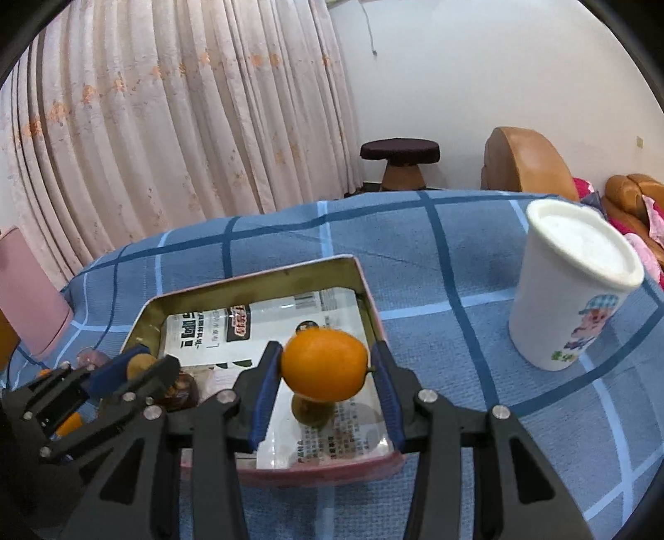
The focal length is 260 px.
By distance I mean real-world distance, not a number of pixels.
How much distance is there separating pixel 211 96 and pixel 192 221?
0.645m

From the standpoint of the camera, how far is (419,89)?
1577 millimetres

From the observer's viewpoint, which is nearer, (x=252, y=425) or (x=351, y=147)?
(x=252, y=425)

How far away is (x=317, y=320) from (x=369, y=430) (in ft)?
0.337

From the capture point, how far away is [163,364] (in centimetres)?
12.3

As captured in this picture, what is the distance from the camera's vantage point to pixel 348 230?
0.231m

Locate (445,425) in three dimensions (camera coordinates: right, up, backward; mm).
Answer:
(35, -41, -60)

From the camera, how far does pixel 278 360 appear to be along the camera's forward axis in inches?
4.12

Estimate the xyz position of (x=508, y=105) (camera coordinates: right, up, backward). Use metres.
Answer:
(1.478, 1.436, -1.244)

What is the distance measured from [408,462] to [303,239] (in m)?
0.203

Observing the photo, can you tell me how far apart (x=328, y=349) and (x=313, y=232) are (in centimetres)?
15.9

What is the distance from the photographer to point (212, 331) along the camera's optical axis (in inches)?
8.43

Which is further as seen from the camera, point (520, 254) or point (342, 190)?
point (342, 190)

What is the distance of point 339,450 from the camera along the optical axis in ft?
0.407

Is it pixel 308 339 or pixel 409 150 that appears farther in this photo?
pixel 409 150

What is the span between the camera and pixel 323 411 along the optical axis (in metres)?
0.142

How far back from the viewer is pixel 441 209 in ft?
0.711

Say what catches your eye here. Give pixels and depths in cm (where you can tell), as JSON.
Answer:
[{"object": "tray", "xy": [370, 309]}, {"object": "small brown fruit", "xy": [311, 411], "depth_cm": 14.1}, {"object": "stool", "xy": [399, 162], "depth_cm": 166.7}, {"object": "orange", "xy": [325, 371], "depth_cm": 9.7}, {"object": "white paper cup", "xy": [575, 287]}, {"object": "pink cylinder", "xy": [29, 291]}]
